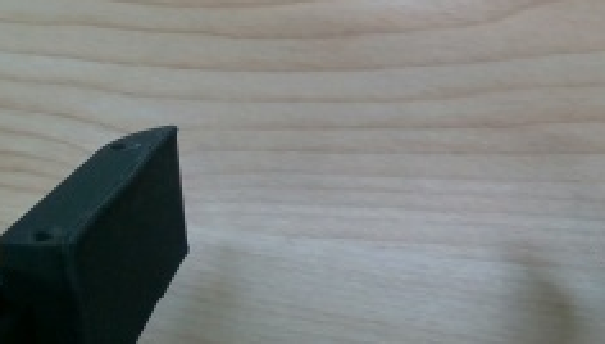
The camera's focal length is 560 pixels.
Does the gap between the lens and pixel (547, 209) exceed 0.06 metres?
Yes
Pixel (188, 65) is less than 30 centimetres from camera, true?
Yes
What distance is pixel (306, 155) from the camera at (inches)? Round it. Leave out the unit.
5
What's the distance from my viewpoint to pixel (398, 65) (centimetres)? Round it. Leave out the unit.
14
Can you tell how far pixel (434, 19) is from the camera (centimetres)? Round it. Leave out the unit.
14
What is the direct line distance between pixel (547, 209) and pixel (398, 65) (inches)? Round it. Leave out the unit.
2
